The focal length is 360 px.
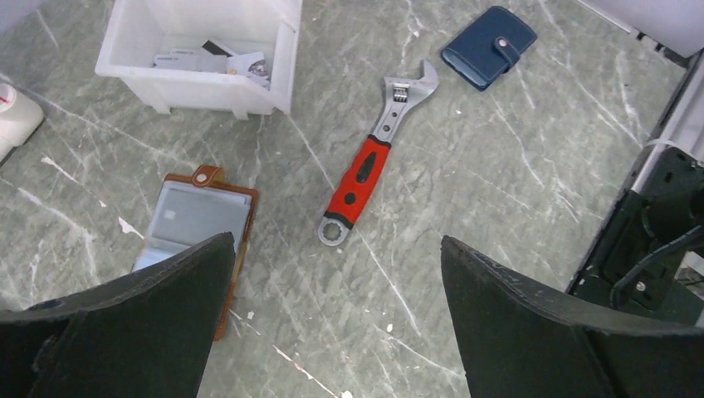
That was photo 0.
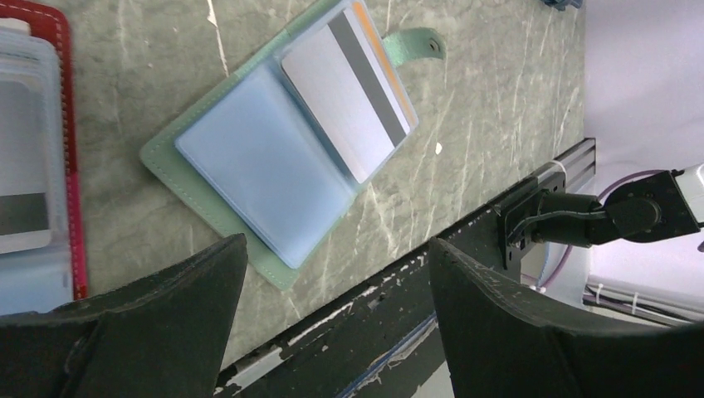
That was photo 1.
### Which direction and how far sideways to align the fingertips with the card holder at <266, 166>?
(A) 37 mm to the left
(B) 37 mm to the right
(A)

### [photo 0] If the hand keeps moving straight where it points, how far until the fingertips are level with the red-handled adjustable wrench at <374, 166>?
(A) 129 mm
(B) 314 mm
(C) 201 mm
(C)

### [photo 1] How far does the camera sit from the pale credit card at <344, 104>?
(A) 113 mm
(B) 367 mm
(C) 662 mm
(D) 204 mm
(D)

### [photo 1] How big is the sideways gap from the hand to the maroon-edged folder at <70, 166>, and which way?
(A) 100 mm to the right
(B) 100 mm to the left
(B)

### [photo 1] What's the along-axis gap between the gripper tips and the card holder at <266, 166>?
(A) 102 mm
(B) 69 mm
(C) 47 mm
(C)

